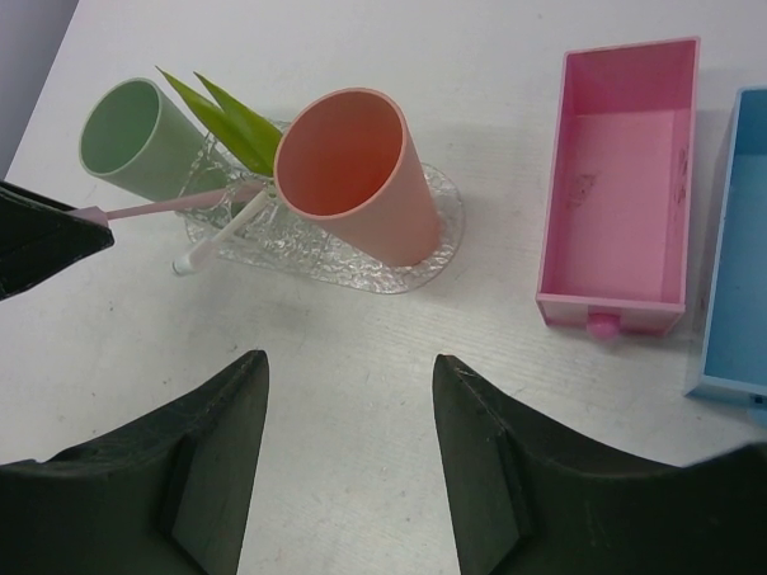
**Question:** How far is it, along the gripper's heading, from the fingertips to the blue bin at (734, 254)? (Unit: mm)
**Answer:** 142 mm.

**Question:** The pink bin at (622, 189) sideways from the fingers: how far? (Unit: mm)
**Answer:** 189 mm to the right.

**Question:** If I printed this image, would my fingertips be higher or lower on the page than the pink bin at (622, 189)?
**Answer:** Lower.

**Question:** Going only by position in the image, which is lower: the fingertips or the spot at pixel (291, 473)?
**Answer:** The spot at pixel (291, 473).

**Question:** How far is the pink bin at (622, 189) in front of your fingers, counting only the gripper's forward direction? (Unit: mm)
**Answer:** 204 mm.

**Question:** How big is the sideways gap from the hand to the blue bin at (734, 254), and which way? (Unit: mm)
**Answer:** 240 mm to the right.

